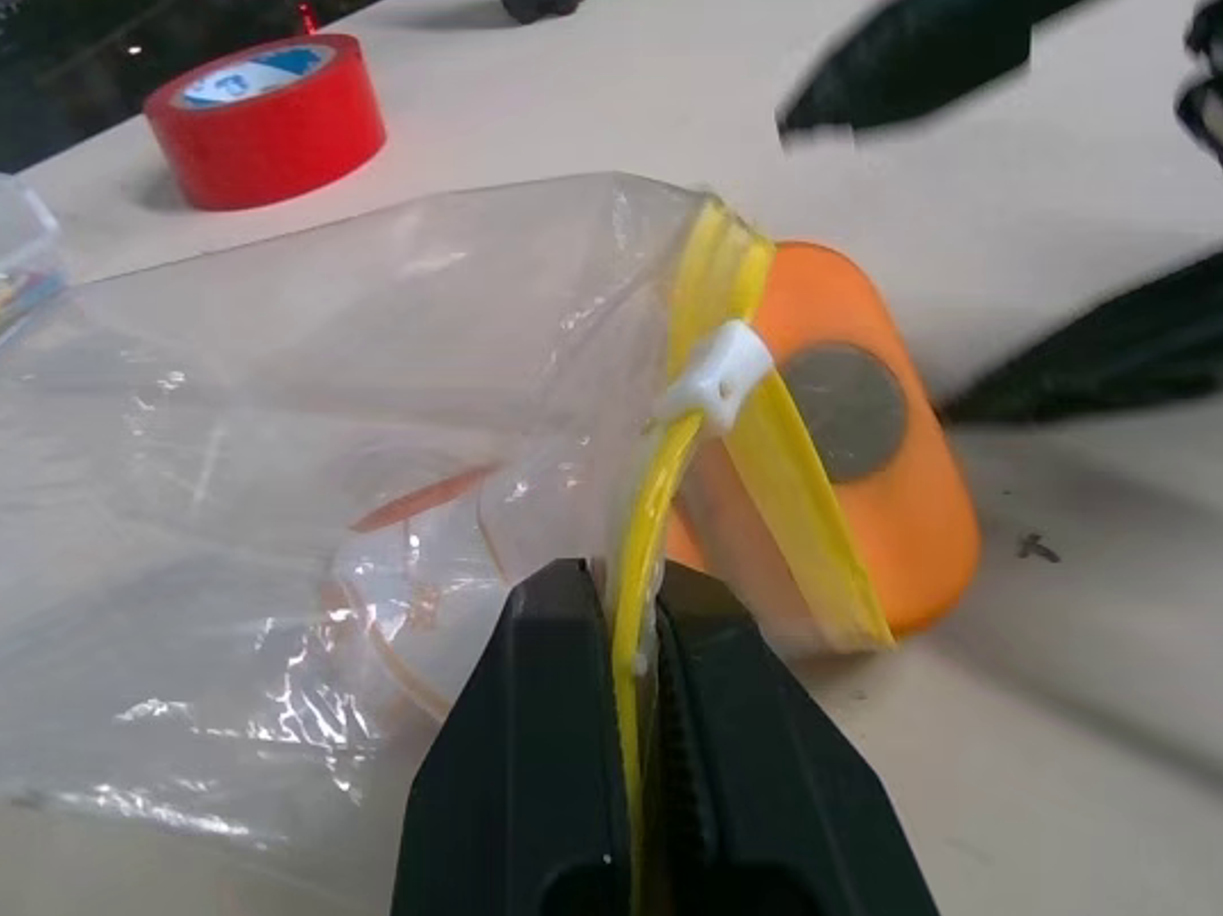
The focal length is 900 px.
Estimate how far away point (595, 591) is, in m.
0.080
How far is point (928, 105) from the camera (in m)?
0.171
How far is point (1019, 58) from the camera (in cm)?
16.6
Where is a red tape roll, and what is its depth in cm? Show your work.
Location: (267, 117)
Opposite edges: (164, 155), (374, 93)
Apparent size = sqrt((374 - 164)^2 + (155 - 93)^2) = 219 px
Actual size ≈ 10.3 cm
Depth = focal length * actual size / apparent size = 900 * 10.3 / 219 = 42.3 cm
